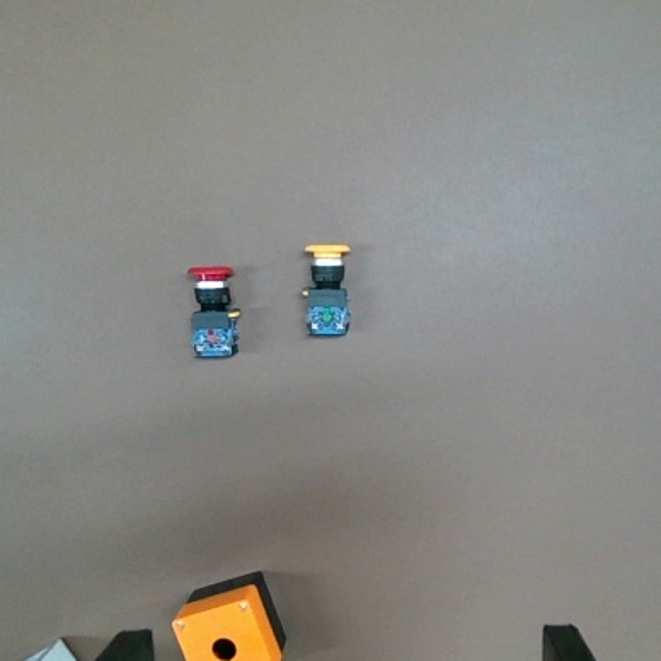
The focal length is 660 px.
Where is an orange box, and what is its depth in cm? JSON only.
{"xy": [230, 631], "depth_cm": 57.2}
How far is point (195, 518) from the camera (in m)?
0.62
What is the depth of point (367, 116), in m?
0.56
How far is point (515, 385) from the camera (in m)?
0.60
